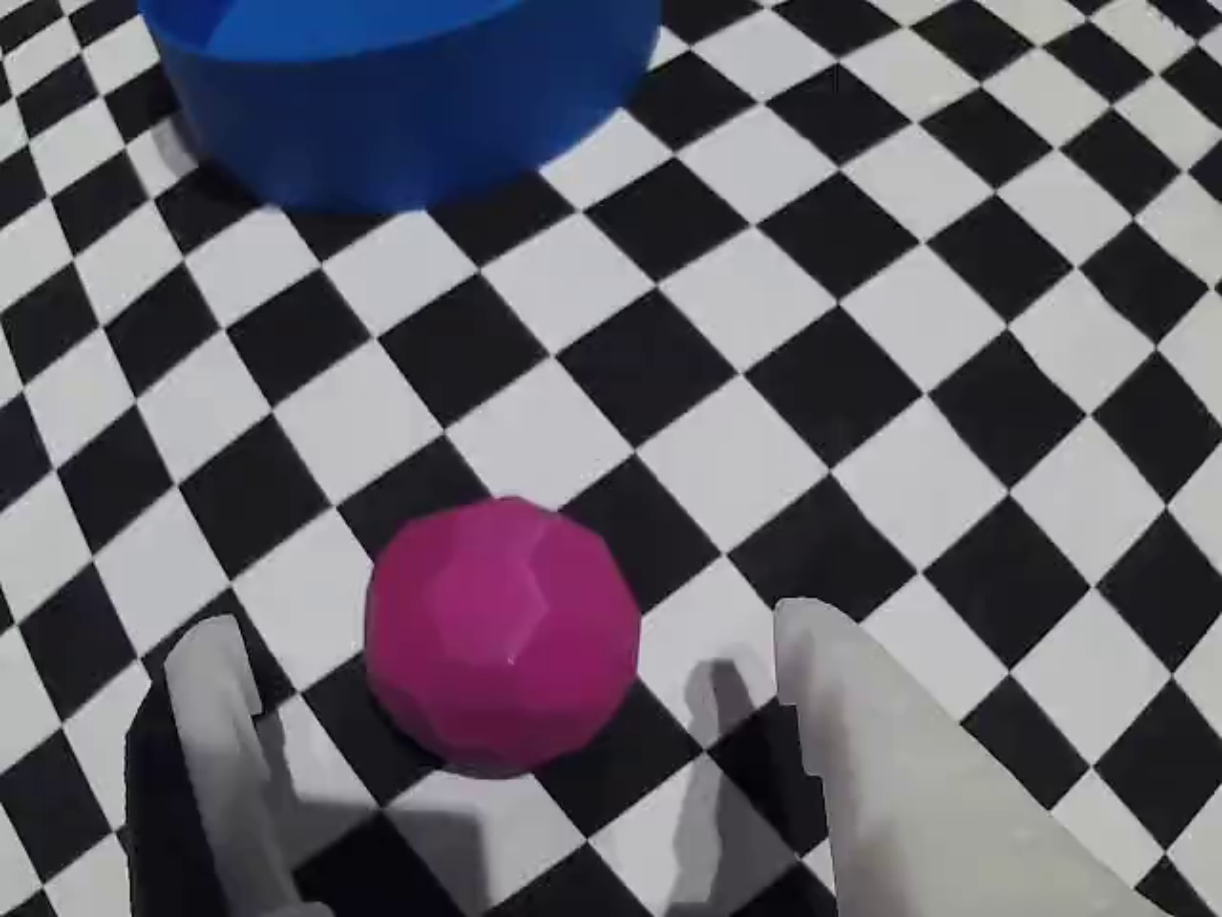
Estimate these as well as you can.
Edge to edge, how wide is the pink ball? No need to be exact. Don't use digits. Three centimetres.
Of the box and the pink ball, which has the smaller depth? The pink ball.
